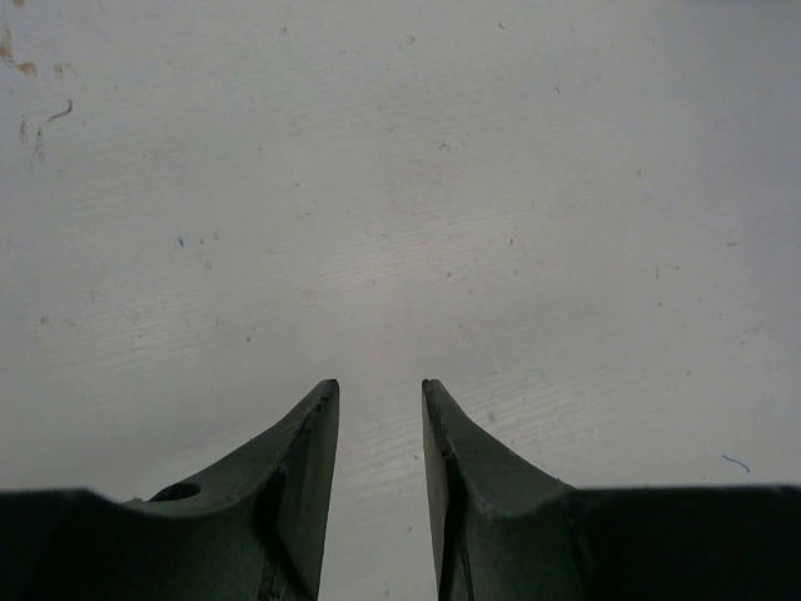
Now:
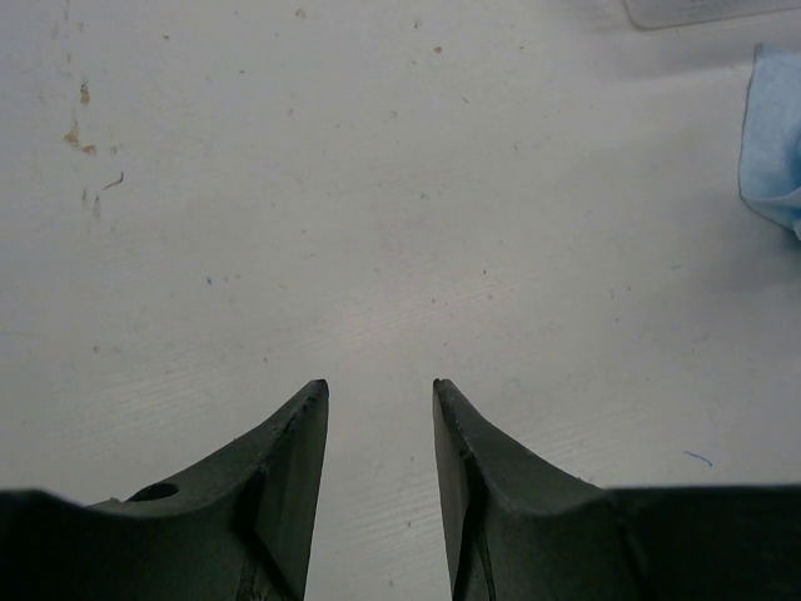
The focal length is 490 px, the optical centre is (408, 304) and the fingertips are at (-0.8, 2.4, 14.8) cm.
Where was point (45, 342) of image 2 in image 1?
out of view
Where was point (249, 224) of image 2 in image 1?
[230, 173]
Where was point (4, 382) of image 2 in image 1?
out of view
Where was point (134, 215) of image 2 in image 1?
[87, 157]
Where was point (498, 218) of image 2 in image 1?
[531, 177]
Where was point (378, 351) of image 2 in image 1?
[382, 332]
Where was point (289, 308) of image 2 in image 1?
[278, 279]
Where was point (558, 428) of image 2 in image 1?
[584, 427]
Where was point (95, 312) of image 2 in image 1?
[42, 276]
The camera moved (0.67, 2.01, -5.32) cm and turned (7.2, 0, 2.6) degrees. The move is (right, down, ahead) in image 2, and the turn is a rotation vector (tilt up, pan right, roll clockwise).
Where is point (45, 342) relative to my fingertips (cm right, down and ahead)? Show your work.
Same point in image 1: out of view, so can't triangulate
Depth ≈ 29.1 cm
Right of the camera ≈ -21.9 cm
Down from the camera ≈ 2.3 cm
From the fingertips = (right, down, depth) - fingertips = (-21.9, 2.3, 29.1) - (-0.8, 2.4, 14.8) = (-21.1, -0.1, 14.3) cm
Would closing now pinch that exact spot? no
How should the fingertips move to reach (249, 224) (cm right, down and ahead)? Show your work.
Same point in image 1: (230, 173)
Lens distortion: small
Without the rotation = (230, 173) rotated by (-7.2, 0, -2.6) degrees = (230, 245)
Shift in y = 245 - 224 = 21 px
Pixels from centre = 245 - 304 = -59 px
Depth = (focal length * move down - pixels from centre * move ahead) / shift = (490 * 2.01 - (-59) * (-5.32)) / 21 = (984.9 - 313.88) / 21 = 671.02 / 21 = 32.0 cm
Right of the camera = (x - centre x) * depth / focal length = (249 - 408) * 32.0 / 490 = -10.4 cm
Down from the camera = (y - centre y) * depth / focal length = (224 - 304) * 32.0 / 490 = -5.2 cm
From the fingertips = (right, down, depth) - fingertips = (-10.4, -5.2, 32.0) - (-0.8, 2.4, 14.8) = (-9.6, -7.6, 17.2) cm
Would closing now pinch that exact spot? no
